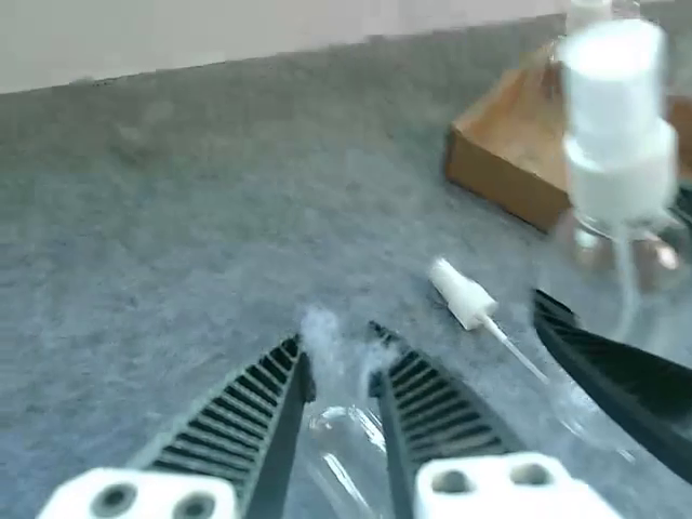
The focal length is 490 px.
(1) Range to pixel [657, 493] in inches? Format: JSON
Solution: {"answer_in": 8.9}
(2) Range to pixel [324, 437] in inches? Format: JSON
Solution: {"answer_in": 9.4}
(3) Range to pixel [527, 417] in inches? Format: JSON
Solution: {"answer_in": 9.8}
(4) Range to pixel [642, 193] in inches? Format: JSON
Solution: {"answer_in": 4.7}
